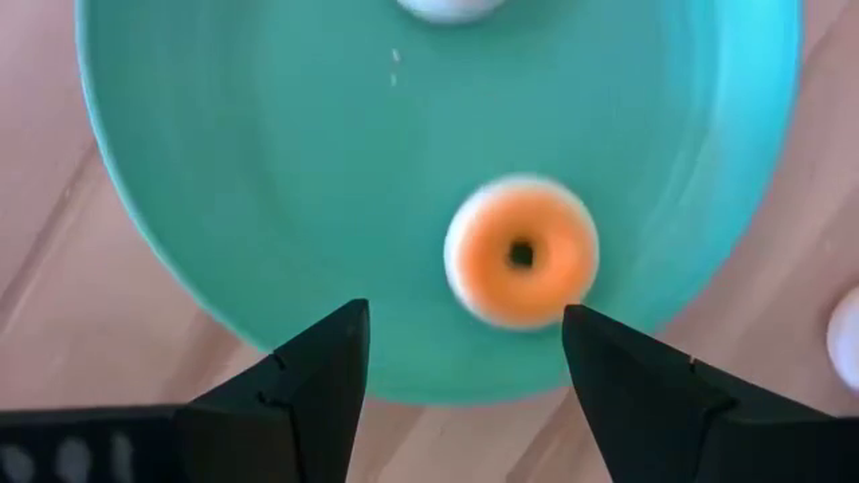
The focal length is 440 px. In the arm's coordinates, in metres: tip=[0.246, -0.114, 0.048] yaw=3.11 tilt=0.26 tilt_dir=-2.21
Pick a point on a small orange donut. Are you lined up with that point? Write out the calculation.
Small orange donut: pixel (521, 252)
Spot straight below the gripper: (452, 293)
Error right in the picture: about 0.023 m
Error up in the picture: about 0.013 m
Picture right, in the arm's axes = (cos(yaw), sin(yaw)) = (cos(3.11), sin(3.11)) = (-1.000, 0.032)
Picture up, in the arm's axes = (-sin(yaw), cos(yaw)) = (-0.032, -1.000)
Move = error right * picture right + error up * picture up = 0.023 * (-1.000, 0.032) + 0.013 * (-0.032, -1.000) = (-0.023, -0.012) m
Goal = tip + move = (0.246, -0.114) + (-0.023, -0.012) = (0.223, -0.126) m
Length of the move = sqrt((-0.023)^2 + (-0.012)^2) = 0.026 m
Lined up (within 0.02 m)? 0.026 >= 0.02, so no
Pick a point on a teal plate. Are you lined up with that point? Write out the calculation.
Teal plate: pixel (203, 161)
Spot straight below the gripper: (452, 293)
Error right in the picture: about -0.074 m
Error up in the picture: about 0.042 m
Picture right, in the arm's axes = (cos(yaw), sin(yaw)) = (cos(3.11), sin(3.11)) = (-1.000, 0.032)
Picture up, in the arm's axes = (-sin(yaw), cos(yaw)) = (-0.032, -1.000)
Move = error right * picture right + error up * picture up = -0.074 * (-1.000, 0.032) + 0.042 * (-0.032, -1.000) = (0.073, -0.044) m
Goal = tip + move = (0.246, -0.114) + (0.073, -0.044) = (0.319, -0.158) m
Length of the move = sqrt(0.073^2 + (-0.044)^2) = 0.085 m
Lined up (within 0.02 m)? 0.085 >= 0.02, so no
